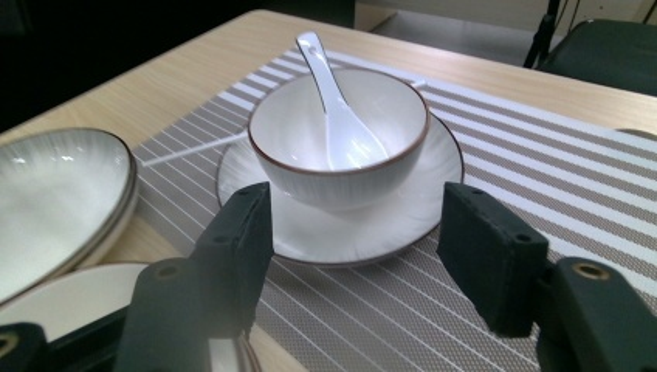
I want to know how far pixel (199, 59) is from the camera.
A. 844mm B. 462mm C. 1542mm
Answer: B. 462mm
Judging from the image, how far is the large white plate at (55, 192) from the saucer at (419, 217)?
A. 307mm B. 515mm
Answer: A. 307mm
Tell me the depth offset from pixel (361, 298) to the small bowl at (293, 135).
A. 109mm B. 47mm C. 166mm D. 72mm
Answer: B. 47mm
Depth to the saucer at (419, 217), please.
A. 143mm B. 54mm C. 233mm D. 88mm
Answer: C. 233mm
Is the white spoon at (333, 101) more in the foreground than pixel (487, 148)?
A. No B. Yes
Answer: B. Yes
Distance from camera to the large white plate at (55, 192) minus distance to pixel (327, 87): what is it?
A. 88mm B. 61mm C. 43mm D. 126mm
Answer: C. 43mm
